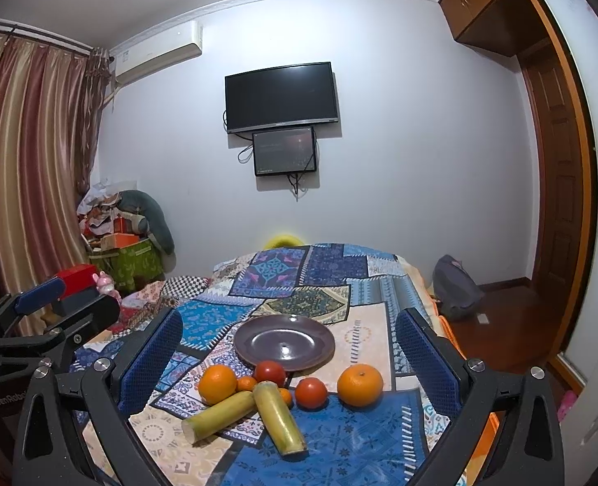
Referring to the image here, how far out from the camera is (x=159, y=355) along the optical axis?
0.085 m

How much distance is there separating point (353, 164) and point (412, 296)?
1.179 m

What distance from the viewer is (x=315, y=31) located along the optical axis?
1360 mm

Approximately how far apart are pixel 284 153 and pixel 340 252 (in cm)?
87.2

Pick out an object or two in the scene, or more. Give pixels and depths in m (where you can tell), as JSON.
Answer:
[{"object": "wooden door", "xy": [558, 165]}, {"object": "grey bag", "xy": [457, 286], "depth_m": 1.397}, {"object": "empty dark plate", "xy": [285, 341], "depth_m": 0.475}]

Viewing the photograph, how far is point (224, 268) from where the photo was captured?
981 mm

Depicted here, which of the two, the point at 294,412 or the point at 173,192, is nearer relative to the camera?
the point at 294,412

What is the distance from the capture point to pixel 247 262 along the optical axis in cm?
92.3

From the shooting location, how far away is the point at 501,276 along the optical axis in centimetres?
162.5

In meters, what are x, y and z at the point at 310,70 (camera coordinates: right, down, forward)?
(0.090, -1.122, 1.384)

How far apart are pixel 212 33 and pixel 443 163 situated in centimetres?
201.0

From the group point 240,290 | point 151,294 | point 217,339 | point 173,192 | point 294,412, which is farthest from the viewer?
point 173,192

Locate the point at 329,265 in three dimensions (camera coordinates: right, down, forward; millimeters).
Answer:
(101, 74, 841)

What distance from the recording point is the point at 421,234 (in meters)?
1.622

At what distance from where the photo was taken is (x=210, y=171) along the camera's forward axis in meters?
1.663

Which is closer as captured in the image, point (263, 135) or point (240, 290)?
point (240, 290)

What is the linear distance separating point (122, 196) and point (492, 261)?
2.959 metres

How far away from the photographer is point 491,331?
118.5 centimetres
